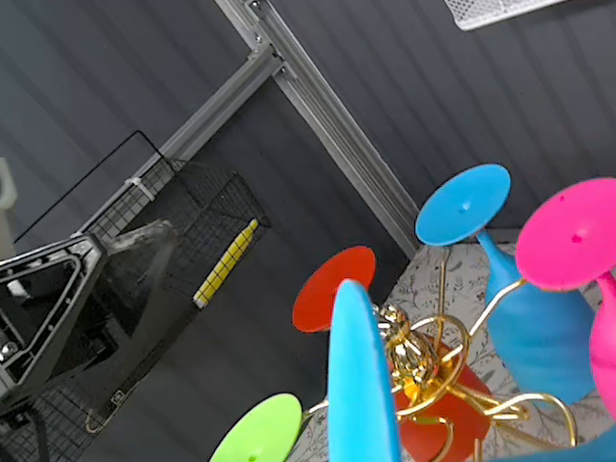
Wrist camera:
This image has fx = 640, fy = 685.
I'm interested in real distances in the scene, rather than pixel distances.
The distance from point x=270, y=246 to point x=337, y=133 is 0.195 m.
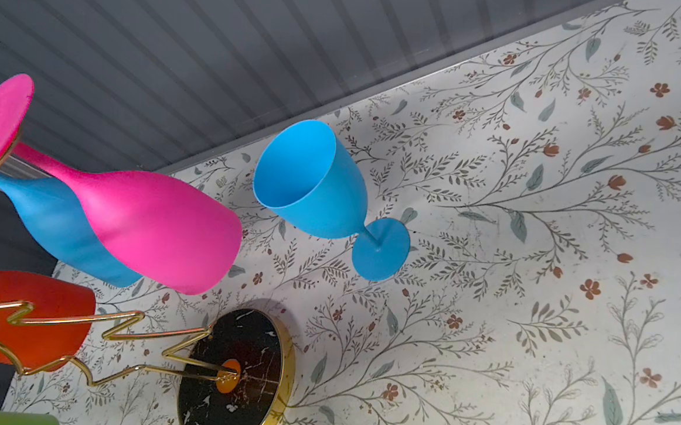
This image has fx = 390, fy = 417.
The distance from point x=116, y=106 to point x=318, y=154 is 0.490 m.
